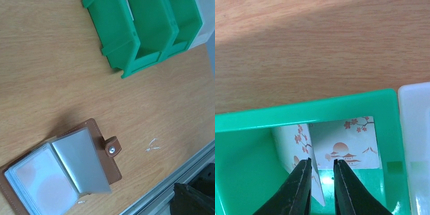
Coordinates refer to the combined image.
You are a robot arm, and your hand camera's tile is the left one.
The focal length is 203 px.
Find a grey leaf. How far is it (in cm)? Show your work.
Pixel: (80, 162)
Edges: (68, 134), (92, 193)
Span in the image = √((92 - 68)² + (193 - 134)²) = 64 px
Physical span ≈ 9.2 cm
Depth = focal length · physical span / span in the image = 203 · 9.2 / 64 = 29.2 cm
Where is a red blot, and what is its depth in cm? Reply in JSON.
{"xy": [42, 186], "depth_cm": 26.5}
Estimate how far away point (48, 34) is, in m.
0.313
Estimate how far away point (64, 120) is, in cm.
31.0
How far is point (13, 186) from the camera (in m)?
0.247
